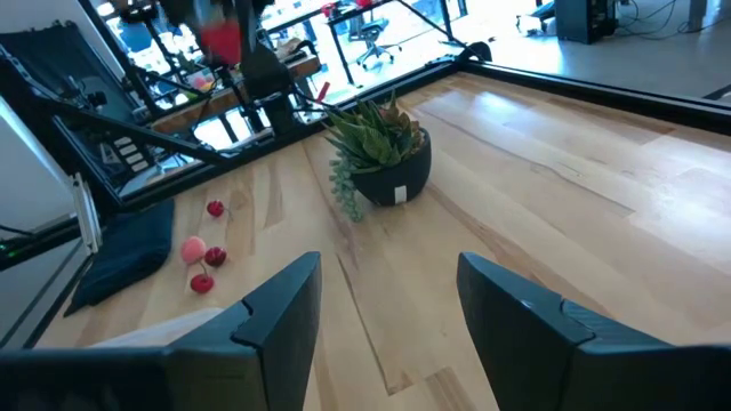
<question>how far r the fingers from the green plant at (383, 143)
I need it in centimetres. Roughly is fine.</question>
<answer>About 26 cm</answer>
